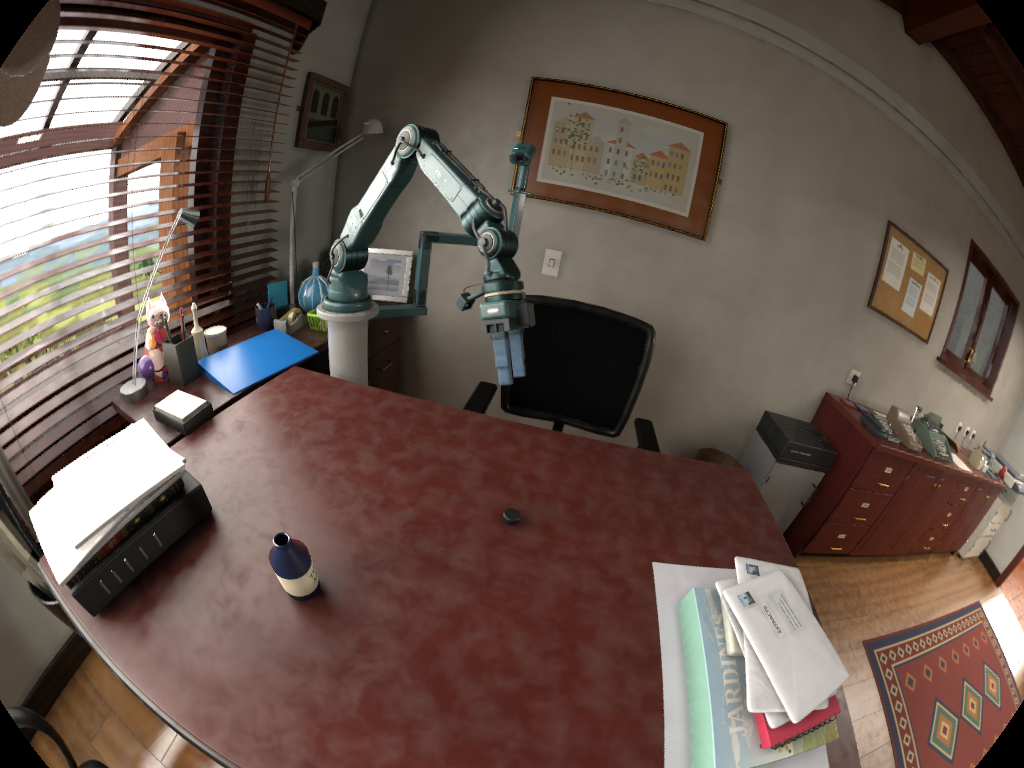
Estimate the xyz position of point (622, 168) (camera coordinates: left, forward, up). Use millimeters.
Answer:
(-457, 1269, 891)

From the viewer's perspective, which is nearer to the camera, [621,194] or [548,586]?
[548,586]

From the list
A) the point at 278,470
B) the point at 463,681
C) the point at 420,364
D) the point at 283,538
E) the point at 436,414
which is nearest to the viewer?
the point at 463,681

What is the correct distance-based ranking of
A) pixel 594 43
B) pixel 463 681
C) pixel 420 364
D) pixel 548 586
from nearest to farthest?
pixel 463 681 → pixel 548 586 → pixel 594 43 → pixel 420 364

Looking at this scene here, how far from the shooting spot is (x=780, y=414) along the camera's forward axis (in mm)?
1507

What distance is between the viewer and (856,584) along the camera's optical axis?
1.16 metres

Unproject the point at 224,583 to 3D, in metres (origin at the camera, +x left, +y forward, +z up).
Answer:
(0.409, 0.345, -0.284)

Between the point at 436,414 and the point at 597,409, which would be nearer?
the point at 436,414

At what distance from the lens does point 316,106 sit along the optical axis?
1.12 metres

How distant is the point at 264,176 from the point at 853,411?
2921 millimetres

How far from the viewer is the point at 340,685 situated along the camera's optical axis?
0.29 m

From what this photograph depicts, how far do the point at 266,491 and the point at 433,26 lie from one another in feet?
6.42

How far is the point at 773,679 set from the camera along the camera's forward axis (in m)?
0.26

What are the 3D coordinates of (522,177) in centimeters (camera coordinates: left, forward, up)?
(-3.2, 98.2, 62.8)

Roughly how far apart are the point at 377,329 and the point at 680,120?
1.60 m

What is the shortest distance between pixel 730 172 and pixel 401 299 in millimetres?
1595

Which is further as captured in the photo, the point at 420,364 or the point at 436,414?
the point at 420,364

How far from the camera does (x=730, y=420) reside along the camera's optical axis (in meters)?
1.65

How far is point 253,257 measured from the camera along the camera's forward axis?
116.0 centimetres

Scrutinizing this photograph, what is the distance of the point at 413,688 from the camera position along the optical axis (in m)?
0.31

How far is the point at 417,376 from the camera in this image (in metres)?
1.89

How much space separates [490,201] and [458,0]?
1.58 m

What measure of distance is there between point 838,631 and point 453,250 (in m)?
2.65
